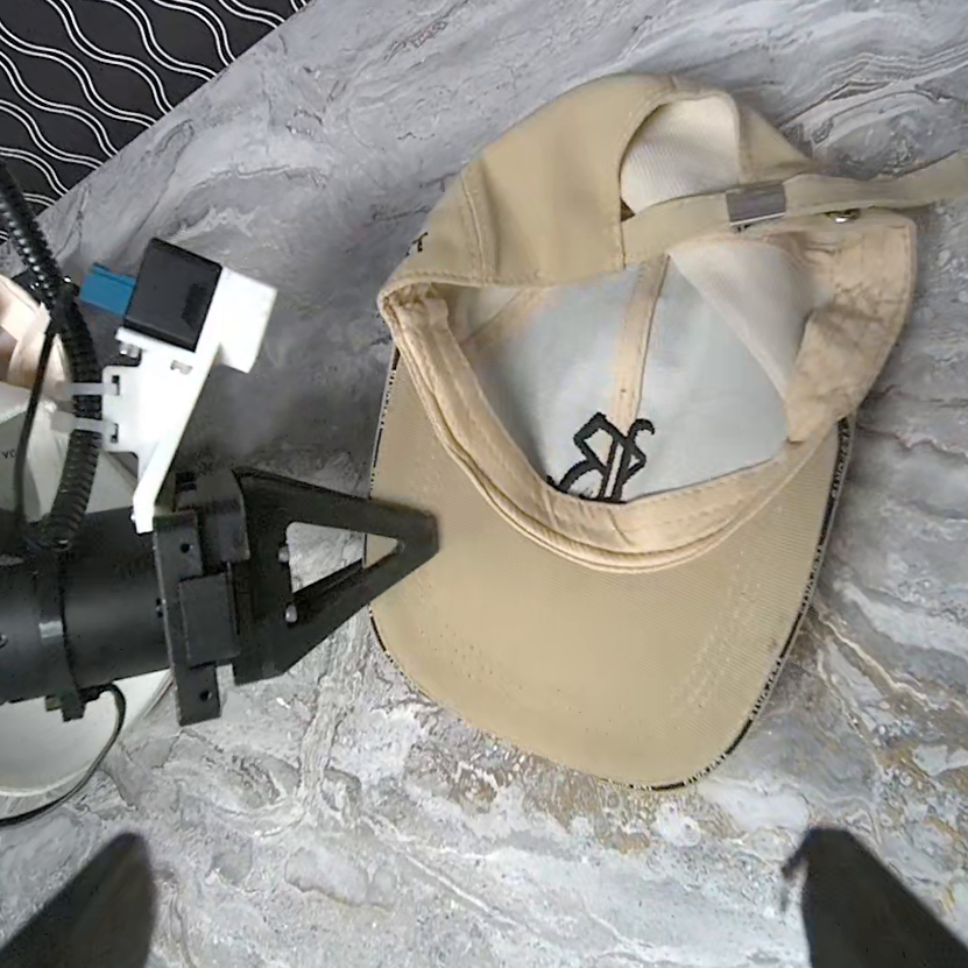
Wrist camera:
The width of the cap is 18.7 cm.
The longest visible dimension of the cap is 26.3 cm.
Seen from the camera, the small metal buckle lies at a depth of 29.4 cm.
